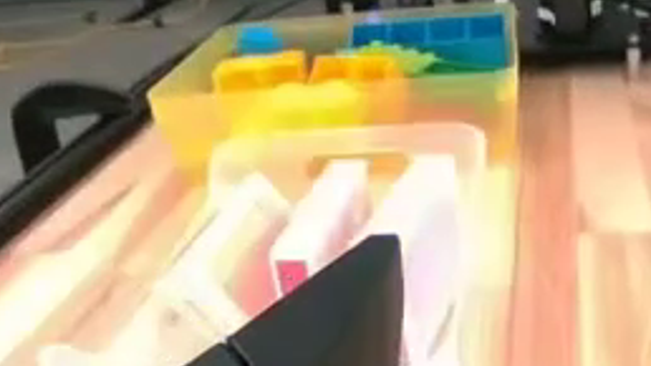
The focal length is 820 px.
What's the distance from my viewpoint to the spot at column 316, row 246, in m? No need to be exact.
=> 0.35 meters
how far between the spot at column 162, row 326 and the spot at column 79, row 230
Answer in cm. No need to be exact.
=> 15 centimeters
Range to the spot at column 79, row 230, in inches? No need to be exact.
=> 22 inches
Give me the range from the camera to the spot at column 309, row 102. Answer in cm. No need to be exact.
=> 55 centimeters
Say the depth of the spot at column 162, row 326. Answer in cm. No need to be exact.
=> 44 centimeters
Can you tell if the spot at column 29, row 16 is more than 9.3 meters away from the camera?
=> No
